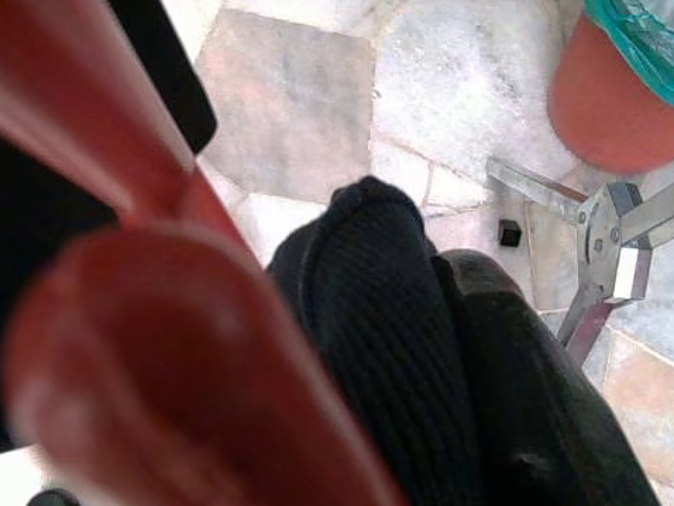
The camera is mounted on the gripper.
(1) Is the spot at pixel x=285, y=116 or the spot at pixel x=370, y=346 the nearer one?
(A) the spot at pixel x=285, y=116 (B) the spot at pixel x=370, y=346
Solution: B
(2) The spot at pixel x=381, y=134 from the spot at pixel x=191, y=448, distance?
(A) 40in (B) 26in (C) 17in
Solution: B
(3) How far is the spot at pixel x=354, y=31 from where the picture was taken?
(A) 78in (B) 48in (C) 29in
Solution: C
(4) Can you tell how far the spot at pixel x=323, y=143 is from the camera?
(A) 7in (B) 14in (C) 57in (D) 28in
Solution: D
(5) How distant is the spot at pixel x=323, y=143 from the spot at pixel x=271, y=42?
(A) 6in (B) 4in (C) 3in
Solution: A
(6) The spot at pixel x=271, y=42 — depth?
(A) 11in (B) 7in (C) 29in (D) 18in
Solution: C
